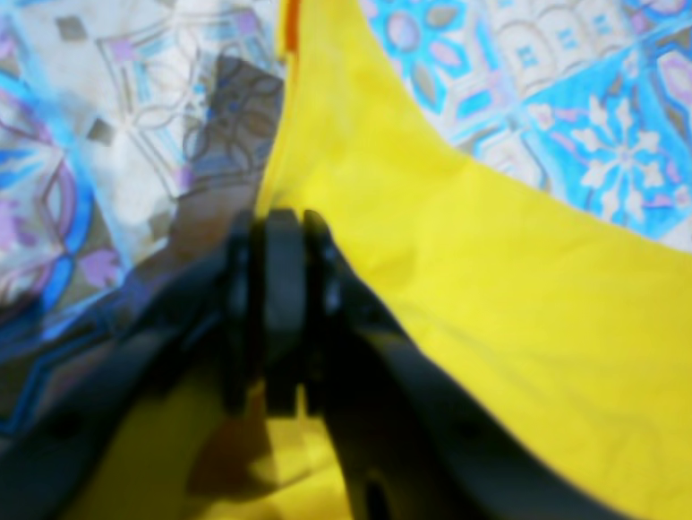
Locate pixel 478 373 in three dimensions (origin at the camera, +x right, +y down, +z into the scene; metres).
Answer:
(0.045, 0.040, 0.176)

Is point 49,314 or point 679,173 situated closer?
point 49,314

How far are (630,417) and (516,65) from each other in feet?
0.508

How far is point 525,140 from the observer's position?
8.84 inches

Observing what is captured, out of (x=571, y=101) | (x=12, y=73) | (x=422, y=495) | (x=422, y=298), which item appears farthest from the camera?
(x=571, y=101)

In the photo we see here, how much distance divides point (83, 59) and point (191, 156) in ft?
0.140

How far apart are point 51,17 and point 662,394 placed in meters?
0.270

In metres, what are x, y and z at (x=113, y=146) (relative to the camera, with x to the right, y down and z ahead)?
(-0.071, -0.035, 0.140)

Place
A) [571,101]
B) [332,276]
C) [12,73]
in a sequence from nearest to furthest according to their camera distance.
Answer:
[332,276] < [12,73] < [571,101]

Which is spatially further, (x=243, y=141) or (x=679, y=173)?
(x=679, y=173)

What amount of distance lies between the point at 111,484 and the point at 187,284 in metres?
0.042

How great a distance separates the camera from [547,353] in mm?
194

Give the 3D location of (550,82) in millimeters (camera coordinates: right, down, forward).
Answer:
(91, -80, 237)

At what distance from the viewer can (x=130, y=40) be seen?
148 millimetres

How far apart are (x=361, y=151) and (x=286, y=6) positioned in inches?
2.40

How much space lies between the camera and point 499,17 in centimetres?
22.8

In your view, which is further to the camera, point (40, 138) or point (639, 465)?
point (639, 465)

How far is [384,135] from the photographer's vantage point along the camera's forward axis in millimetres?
172

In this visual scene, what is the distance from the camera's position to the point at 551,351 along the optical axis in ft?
0.642

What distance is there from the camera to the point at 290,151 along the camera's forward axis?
0.150 metres

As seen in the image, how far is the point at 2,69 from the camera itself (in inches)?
5.05

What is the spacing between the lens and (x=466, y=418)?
0.223ft
